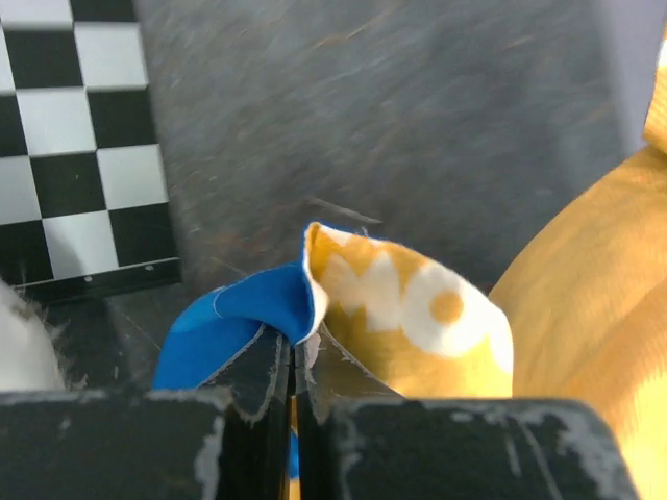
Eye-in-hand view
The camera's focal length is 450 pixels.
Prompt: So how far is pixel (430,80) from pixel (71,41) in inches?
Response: 11 inches

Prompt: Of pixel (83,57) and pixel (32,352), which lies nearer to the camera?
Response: pixel (32,352)

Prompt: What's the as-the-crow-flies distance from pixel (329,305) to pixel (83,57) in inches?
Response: 9 inches

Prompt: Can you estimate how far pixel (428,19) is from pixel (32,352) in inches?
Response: 16 inches

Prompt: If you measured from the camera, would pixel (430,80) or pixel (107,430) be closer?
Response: pixel (107,430)

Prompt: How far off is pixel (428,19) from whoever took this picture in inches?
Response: 16 inches

